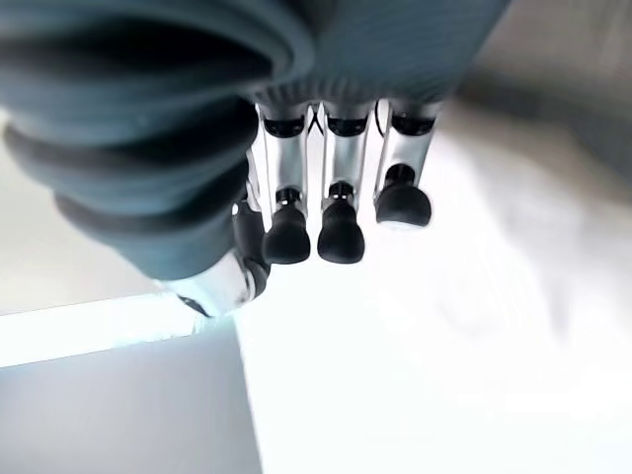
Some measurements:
Order the point at column 83, row 34 and the point at column 371, row 25 by distance to the camera: which is closest?
Answer: the point at column 83, row 34
Any idea how far the point at column 83, row 34 is from the point at column 209, row 216?
Answer: approx. 3.9 centimeters
Estimate how far from the lens the point at column 404, row 108 is.
Answer: approx. 10.6 centimeters
Kindly provide the distance between the point at column 95, row 155 and the point at column 359, row 44.
Answer: approx. 5.8 centimeters
I need to know: is the point at column 133, row 258 nearer the camera than the point at column 95, row 155 is? Yes or no?
Answer: no
Depth to the point at column 359, row 44, please.
Answer: approx. 6.8 centimeters
Quick one: depth of the point at column 209, row 216?
Answer: approx. 7.3 centimeters
